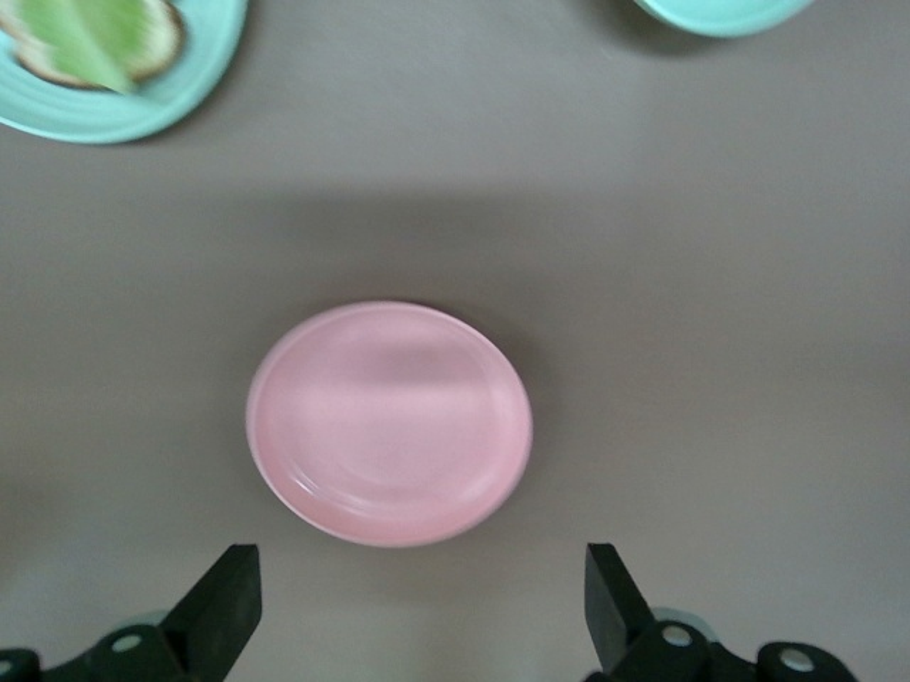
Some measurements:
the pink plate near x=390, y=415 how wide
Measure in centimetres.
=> Around 19.7 cm.
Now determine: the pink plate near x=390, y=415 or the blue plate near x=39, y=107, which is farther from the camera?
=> The pink plate.
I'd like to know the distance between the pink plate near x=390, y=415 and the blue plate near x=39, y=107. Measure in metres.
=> Around 0.280 m.
